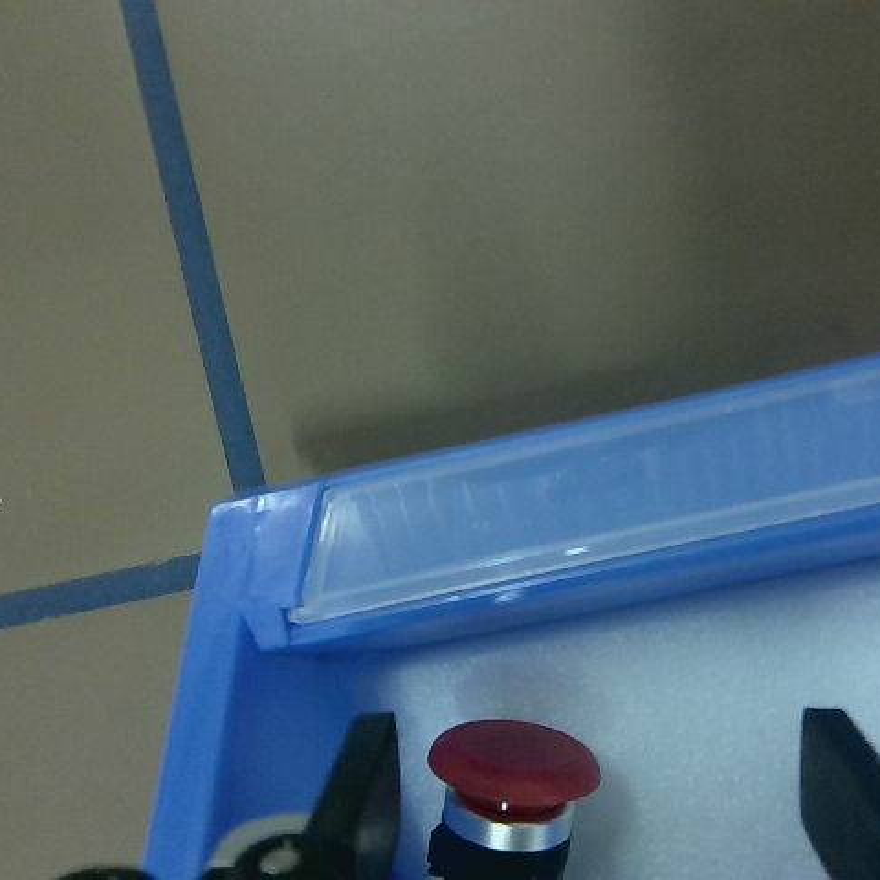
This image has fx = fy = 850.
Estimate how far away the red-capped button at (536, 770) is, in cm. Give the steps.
Physical size ≈ 3.6 cm
Edge pixels: (433, 770), (598, 770)
Size in pixels = 598 - 433 = 165 px
Distance = focal length · physical size / size in pixels = 850 · 3.6 / 165 = 18.5 cm
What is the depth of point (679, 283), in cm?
22.8
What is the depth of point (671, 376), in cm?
23.0
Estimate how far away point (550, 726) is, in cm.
21.4
